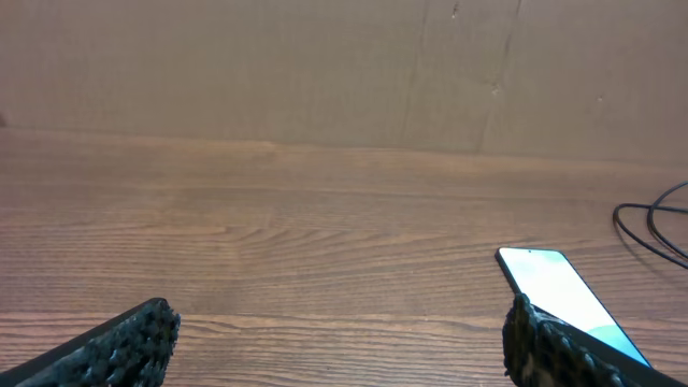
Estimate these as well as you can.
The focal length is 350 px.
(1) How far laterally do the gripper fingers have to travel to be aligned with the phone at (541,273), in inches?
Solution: right by 8.0
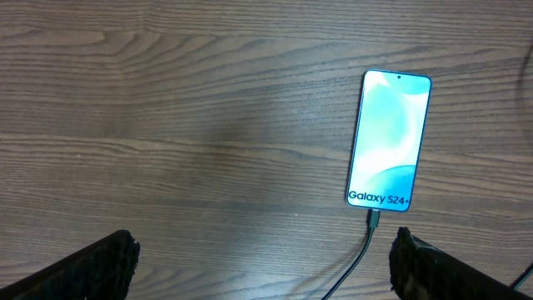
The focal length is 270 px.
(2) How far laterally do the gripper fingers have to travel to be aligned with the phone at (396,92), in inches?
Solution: right by 5.7
